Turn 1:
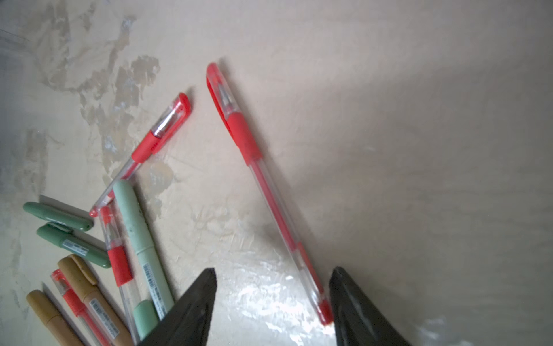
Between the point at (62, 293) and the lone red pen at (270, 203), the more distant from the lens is the point at (62, 293).
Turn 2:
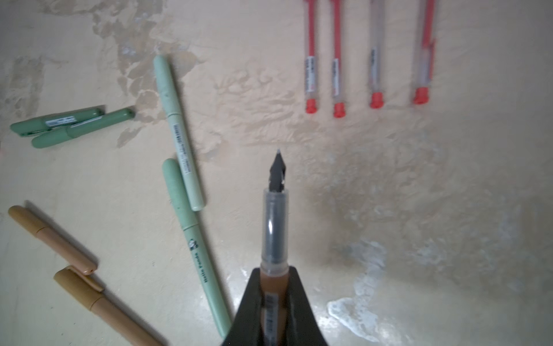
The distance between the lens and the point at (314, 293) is 14 centimeters.
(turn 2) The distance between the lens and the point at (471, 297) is 11 centimeters.
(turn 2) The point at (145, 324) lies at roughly 17 centimeters from the camera.
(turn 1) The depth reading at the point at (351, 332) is 8 centimeters.
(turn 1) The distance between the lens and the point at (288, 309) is 11 centimeters.
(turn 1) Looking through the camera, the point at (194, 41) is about 14 centimeters away.
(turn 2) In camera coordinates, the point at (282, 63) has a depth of 16 centimeters.
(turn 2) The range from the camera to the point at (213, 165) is 17 centimeters.
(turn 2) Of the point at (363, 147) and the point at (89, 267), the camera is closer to the point at (363, 147).
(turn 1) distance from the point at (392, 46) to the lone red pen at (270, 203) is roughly 9 centimeters
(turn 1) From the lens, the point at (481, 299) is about 8 centimeters away.
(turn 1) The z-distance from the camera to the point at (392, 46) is 9 centimeters.
